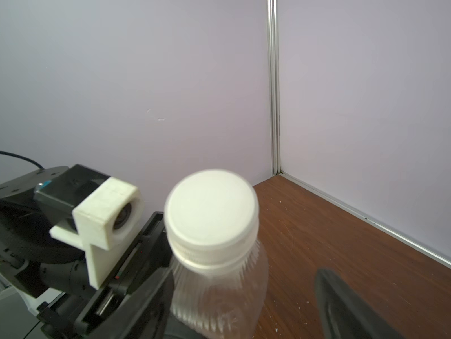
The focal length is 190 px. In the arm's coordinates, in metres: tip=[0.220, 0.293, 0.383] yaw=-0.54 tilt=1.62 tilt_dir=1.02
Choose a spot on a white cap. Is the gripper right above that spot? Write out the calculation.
White cap: at (212, 202)
Where the gripper would land: (236, 278)
Gap right in the picture: about -0.007 m
Gap up in the picture: about 0.002 m
Picture right, in the arm's axes = (cos(yaw), sin(yaw)) = (cos(-0.54), sin(-0.54)) = (0.858, -0.514)
Picture up, in the arm's axes = (-sin(yaw), cos(yaw)) = (0.514, 0.858)
Move = gap right * picture right + gap up * picture up = -0.007 * (0.858, -0.514) + 0.002 * (0.514, 0.858) = (-0.005, 0.005) m
Target = tip + move = (0.220, 0.293) + (-0.005, 0.005) = (0.215, 0.298) m
Distance to move = sqrt((-0.005)^2 + 0.005^2) = 0.007 m
Lined up (within 0.02 m)? 0.007 < 0.02, so yes
